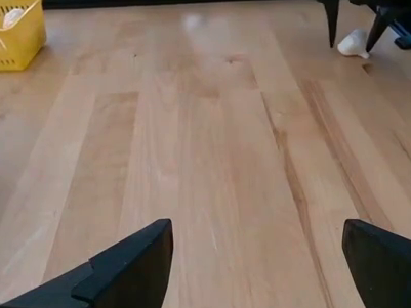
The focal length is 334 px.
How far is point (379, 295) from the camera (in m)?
0.09
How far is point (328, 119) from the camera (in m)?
0.35
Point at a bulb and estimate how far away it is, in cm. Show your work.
Position in the image: (353, 41)
Endpoints: (337, 44), (365, 44)
Apparent size = 365 - 337 = 28 px
True size: about 3.5 cm
Distance from the camera = focal length * true size / apparent size = 334 * 3.5 / 28 = 41.8 cm
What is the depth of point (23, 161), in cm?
30.6
